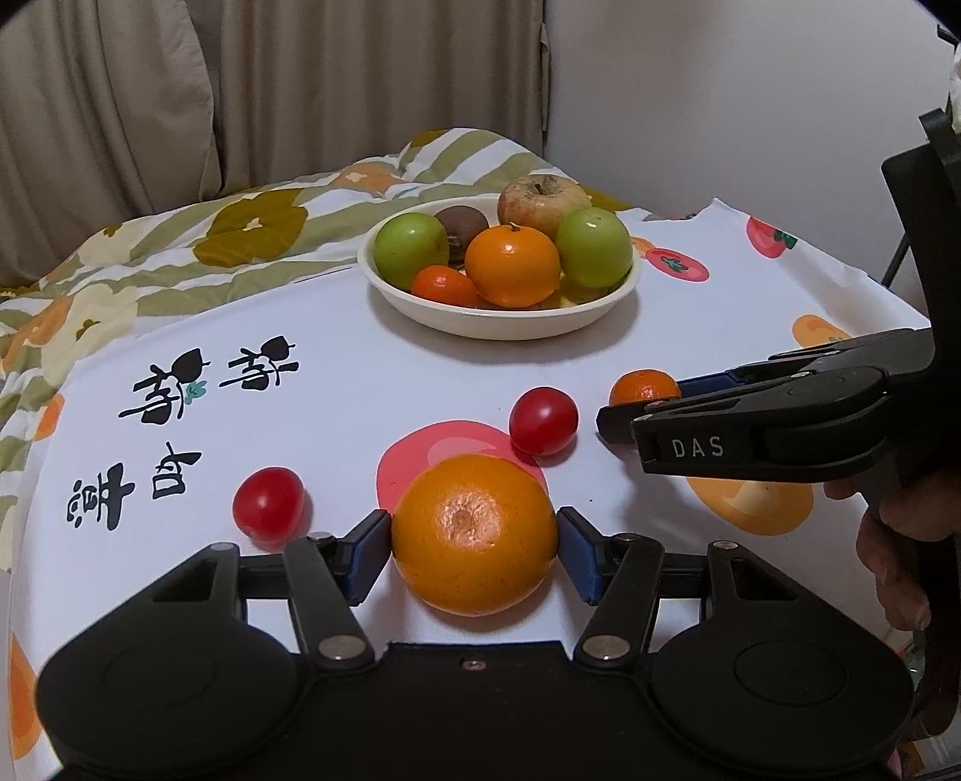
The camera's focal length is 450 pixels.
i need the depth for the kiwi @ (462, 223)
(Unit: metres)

0.310 metres

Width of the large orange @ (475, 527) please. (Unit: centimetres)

5.3 centimetres

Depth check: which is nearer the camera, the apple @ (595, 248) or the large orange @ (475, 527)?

the large orange

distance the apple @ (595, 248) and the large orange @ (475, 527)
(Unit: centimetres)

20.3 centimetres

